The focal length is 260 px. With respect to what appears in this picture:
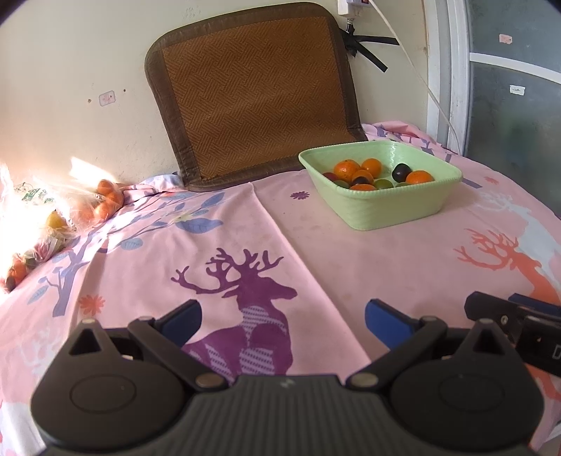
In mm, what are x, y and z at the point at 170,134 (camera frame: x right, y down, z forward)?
(-219, -201, 427)

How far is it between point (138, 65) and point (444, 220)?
1.797ft

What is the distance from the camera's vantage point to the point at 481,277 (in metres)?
0.194

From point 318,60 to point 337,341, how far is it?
1.619ft

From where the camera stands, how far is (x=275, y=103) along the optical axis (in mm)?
446

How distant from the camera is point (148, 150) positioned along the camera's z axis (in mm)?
437

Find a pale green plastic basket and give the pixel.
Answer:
[382,207]

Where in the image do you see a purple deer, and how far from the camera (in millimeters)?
(252,315), 194 millimeters

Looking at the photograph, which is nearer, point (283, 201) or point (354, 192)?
point (354, 192)

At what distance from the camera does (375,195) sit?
22.1 cm

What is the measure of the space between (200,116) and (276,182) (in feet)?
0.665

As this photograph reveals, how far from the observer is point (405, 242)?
24.5 cm

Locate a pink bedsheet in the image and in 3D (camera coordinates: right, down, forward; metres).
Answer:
(351, 253), at (0.061, 0.011, 0.242)

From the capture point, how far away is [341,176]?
0.338 m

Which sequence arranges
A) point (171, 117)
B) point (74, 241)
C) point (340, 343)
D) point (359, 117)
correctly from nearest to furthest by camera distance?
point (340, 343), point (74, 241), point (171, 117), point (359, 117)

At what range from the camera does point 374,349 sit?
159mm

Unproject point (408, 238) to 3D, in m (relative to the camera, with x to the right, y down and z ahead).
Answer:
(0.125, -0.003, 0.250)

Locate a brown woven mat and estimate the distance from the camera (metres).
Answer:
(252,94), 0.429 metres

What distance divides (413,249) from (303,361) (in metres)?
0.155

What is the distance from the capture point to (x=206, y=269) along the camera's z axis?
0.244 metres

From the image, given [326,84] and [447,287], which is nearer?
[447,287]
